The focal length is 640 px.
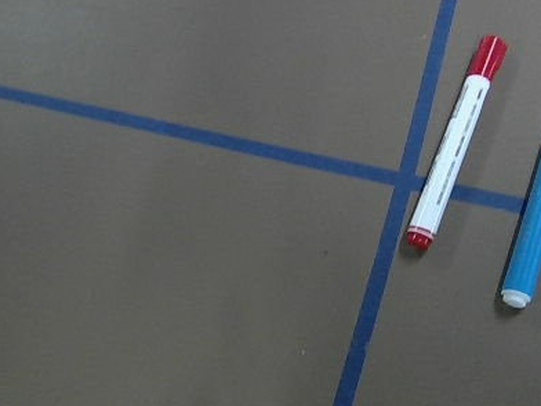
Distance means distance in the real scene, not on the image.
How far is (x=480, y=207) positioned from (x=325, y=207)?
9.2 cm

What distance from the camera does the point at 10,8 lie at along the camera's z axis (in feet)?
1.63

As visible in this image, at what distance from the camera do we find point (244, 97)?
428mm

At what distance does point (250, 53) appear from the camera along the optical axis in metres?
0.44

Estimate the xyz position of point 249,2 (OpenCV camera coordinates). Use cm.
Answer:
(-1.5, -14.4, 45.5)

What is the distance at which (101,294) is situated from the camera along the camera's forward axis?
39.9 centimetres

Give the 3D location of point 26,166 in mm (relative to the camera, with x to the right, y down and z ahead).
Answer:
(-168, -25, 443)

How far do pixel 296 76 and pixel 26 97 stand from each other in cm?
19.8

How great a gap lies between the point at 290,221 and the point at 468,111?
126mm

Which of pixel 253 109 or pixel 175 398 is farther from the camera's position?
pixel 253 109

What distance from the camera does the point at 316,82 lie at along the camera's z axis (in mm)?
421

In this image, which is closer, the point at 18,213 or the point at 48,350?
the point at 48,350

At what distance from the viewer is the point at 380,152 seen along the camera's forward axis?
0.39m

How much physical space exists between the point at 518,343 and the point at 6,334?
30.5cm

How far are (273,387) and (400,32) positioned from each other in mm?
241

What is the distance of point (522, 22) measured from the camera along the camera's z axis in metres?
0.41

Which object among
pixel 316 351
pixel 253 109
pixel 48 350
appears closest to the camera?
pixel 316 351

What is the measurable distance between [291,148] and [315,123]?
22 millimetres

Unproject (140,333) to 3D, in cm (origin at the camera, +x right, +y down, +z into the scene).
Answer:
(-7.8, 7.8, 38.5)

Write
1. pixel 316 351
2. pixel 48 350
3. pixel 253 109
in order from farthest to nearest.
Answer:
pixel 253 109
pixel 48 350
pixel 316 351

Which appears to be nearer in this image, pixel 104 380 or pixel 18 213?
pixel 104 380

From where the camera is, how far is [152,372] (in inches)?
14.77

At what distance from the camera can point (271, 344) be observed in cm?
36.7
